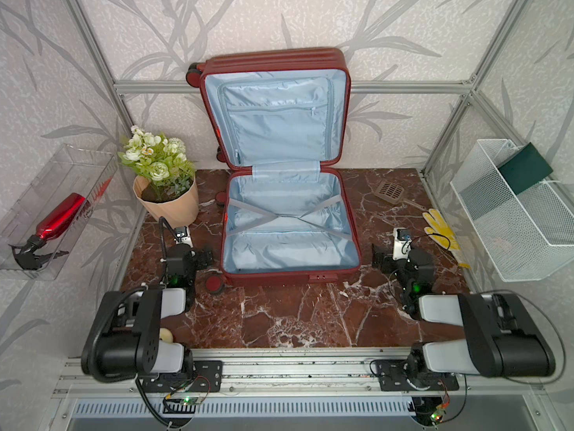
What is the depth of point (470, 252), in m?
1.001
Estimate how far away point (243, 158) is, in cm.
106.9
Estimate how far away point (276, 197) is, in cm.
114.9
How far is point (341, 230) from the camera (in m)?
0.991
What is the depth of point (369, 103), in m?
1.037
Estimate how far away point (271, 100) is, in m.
0.858
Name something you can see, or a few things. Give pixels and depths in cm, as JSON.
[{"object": "white green artificial flowers", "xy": [176, 173], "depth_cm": 96.6}, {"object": "dark green card", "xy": [523, 170], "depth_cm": 74.4}]
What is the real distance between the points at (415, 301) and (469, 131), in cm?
67.8
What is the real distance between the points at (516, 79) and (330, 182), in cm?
62.2
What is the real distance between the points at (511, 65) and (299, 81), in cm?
61.8
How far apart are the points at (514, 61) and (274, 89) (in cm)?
69.1
